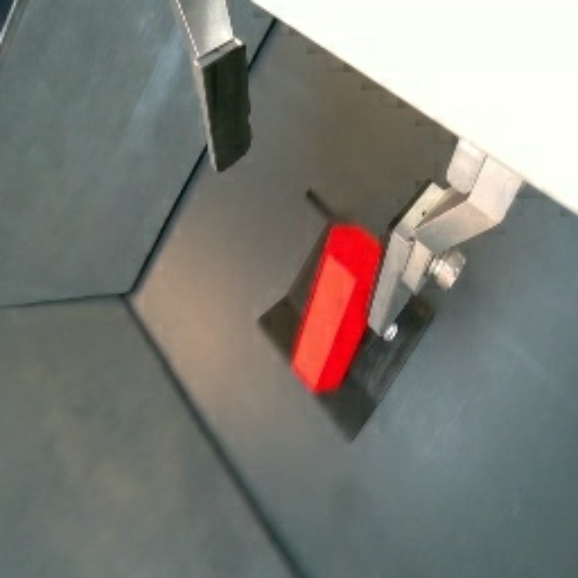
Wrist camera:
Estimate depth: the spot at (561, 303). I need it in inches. Its depth is about 10.8 inches.
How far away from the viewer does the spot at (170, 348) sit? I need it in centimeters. Close to 42.5 centimeters.
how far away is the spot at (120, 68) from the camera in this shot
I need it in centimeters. I'd say 38.0 centimeters.
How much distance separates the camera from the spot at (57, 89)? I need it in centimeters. About 37.6 centimeters.
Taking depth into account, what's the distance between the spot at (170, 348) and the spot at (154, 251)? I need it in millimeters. Estimated: 96 millimeters.
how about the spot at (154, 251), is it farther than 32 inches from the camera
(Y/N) N.
